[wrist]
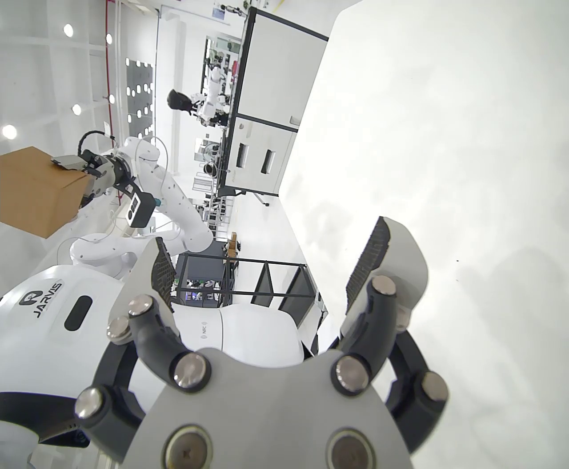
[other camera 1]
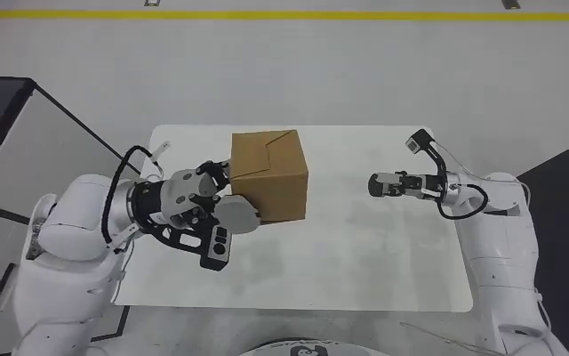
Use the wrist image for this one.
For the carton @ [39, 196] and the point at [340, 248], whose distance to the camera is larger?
point at [340, 248]

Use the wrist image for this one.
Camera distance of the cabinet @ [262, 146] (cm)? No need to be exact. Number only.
100

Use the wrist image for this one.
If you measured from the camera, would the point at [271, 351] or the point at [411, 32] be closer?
point at [411, 32]

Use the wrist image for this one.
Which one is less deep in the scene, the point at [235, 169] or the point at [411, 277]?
point at [411, 277]

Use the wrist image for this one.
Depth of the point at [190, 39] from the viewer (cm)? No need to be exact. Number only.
527

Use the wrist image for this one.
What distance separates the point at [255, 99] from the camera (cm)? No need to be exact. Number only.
87

